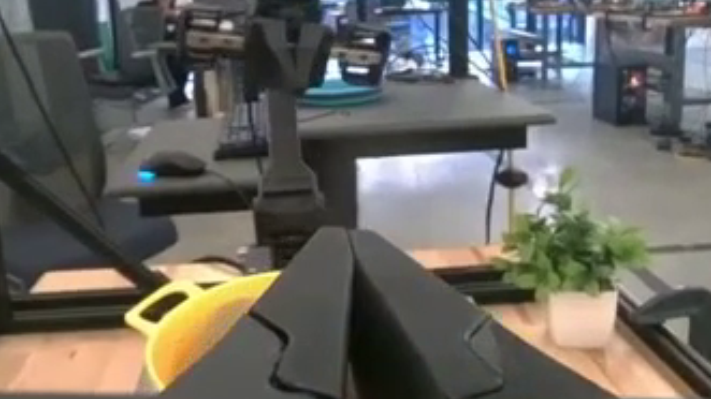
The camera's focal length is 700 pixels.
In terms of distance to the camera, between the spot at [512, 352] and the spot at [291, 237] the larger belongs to the spot at [291, 237].
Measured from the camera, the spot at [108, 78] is 4.99 meters away.
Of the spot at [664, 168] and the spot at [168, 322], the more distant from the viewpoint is the spot at [664, 168].
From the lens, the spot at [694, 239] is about 3.17 meters away.
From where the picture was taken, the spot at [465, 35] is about 1.58 meters away.
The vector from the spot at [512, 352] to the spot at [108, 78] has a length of 5.34 meters.
